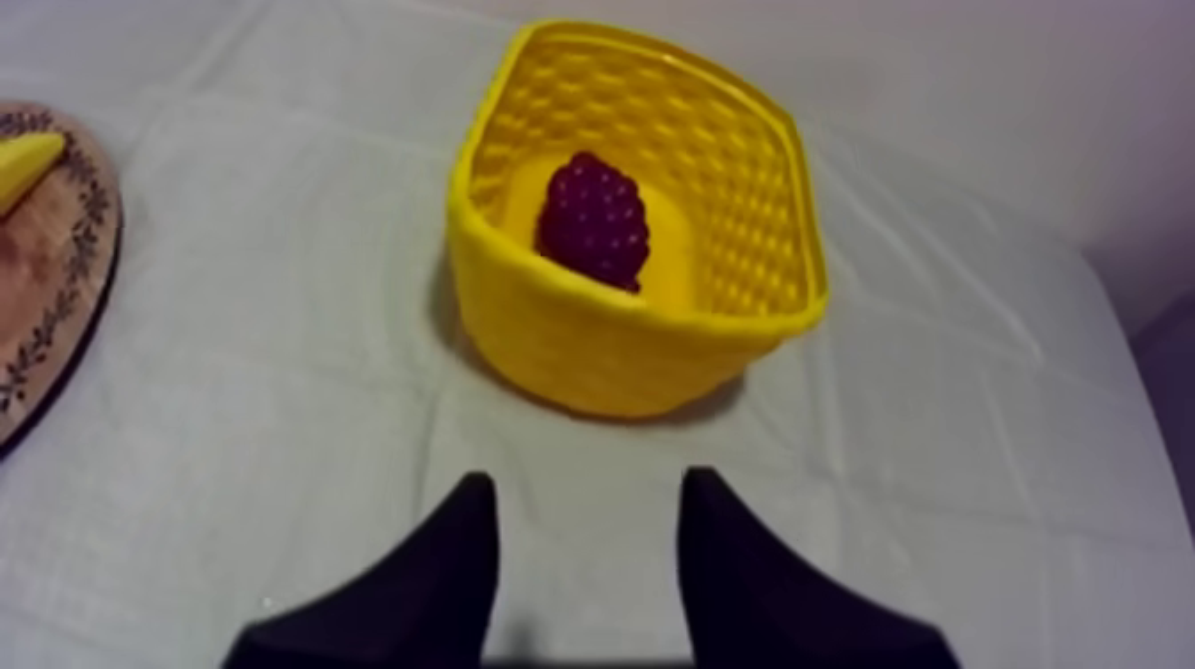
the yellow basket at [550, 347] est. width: 17 cm.
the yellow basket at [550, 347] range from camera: 30 cm.
